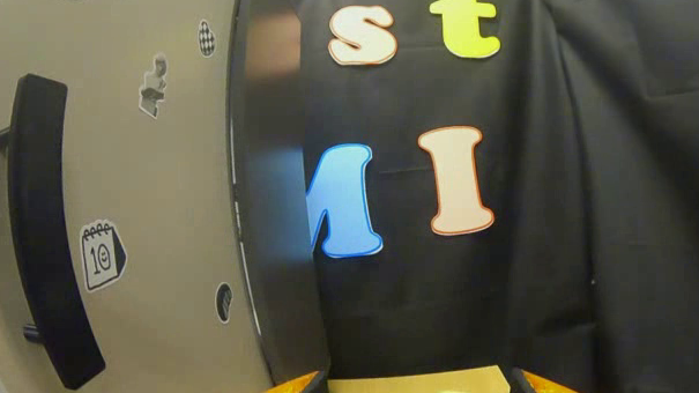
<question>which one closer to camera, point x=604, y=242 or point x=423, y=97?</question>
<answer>point x=604, y=242</answer>
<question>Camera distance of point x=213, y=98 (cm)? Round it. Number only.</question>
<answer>34</answer>
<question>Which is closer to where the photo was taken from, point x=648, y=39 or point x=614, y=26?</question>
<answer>point x=648, y=39</answer>
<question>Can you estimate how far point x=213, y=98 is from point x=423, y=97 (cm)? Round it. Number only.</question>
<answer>64</answer>
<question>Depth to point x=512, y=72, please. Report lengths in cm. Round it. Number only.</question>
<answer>84</answer>
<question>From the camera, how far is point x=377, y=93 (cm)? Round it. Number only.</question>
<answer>89</answer>
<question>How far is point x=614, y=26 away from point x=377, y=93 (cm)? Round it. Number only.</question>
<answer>62</answer>
